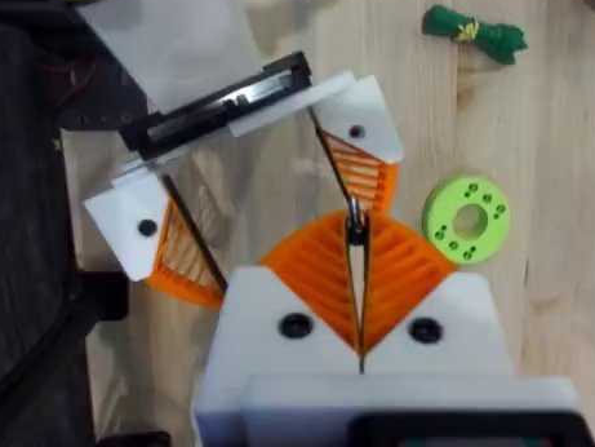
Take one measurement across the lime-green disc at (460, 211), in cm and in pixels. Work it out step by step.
Physical span: about 9.2 cm
Opposite edges: (436, 187), (498, 249)
Span in the image = sqrt((498 - 436)^2 + (249 - 187)^2) = 88 px
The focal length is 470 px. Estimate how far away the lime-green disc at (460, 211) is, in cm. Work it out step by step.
Distance = focal length * physical span / span in the image = 470 * 9.2 / 88 = 49.1 cm
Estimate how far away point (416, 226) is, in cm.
48.2
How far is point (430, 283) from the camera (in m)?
0.16
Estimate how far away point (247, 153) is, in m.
0.44
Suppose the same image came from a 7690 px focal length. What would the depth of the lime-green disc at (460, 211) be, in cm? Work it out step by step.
Distance = focal length * physical span / span in the image = 7690 * 9.2 / 88 = 804.0 cm
